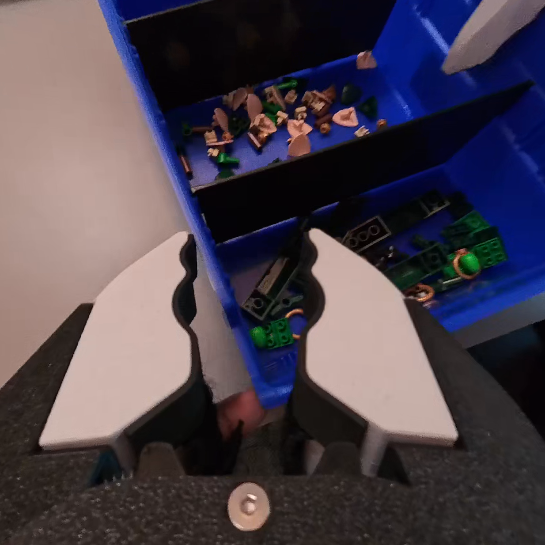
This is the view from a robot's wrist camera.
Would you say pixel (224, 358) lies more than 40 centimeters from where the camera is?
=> no
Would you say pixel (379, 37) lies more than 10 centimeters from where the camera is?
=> yes
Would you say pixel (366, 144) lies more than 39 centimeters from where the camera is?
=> no
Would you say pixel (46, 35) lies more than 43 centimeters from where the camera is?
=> no
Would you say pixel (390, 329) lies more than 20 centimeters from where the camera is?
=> no
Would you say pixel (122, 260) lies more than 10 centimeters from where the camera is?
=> yes
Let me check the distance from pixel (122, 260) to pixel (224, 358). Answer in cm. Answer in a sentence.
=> The segment joining pixel (122, 260) and pixel (224, 358) has a length of 9.2 centimeters.
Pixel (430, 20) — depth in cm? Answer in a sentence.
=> The camera depth at pixel (430, 20) is 24.2 centimeters.
